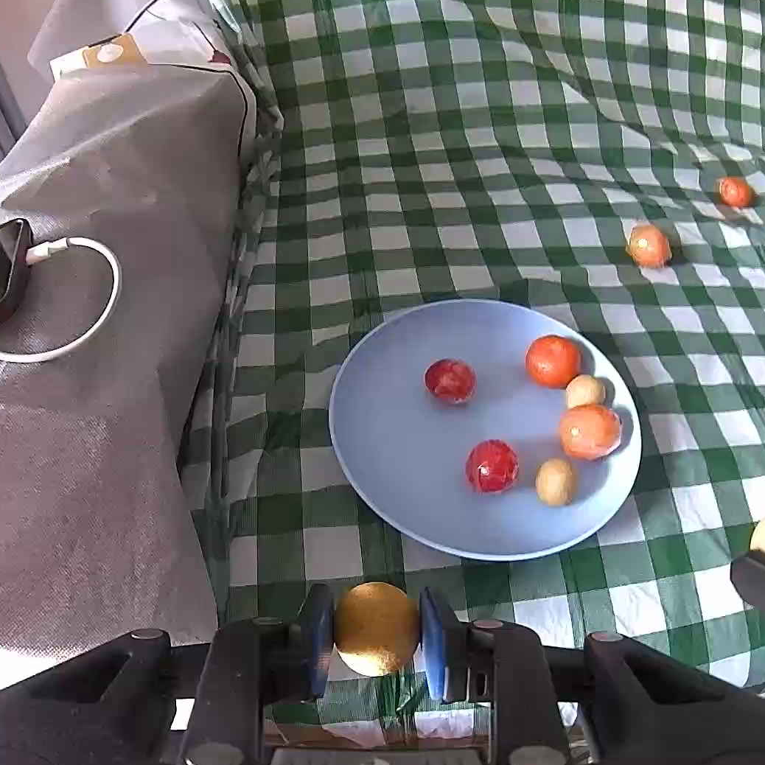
[request] Who's farther from the camera here, the light blue plate or the golden-brown round fruit seen at (376, 620)?
[reply] The light blue plate.
[request] Could you tell me how far apart the light blue plate seen at (401, 447) and the smaller orange fruit seen at (646, 241) really are?
[reply] 30.3 centimeters.
[request] Test: the light blue plate width greater than 31 centimeters? Answer yes or no.
[reply] No.
[request] In the actual world, the tan round fruit seen at (556, 474) is how far from the golden-brown round fruit seen at (376, 620)?
[reply] 20.9 centimeters.
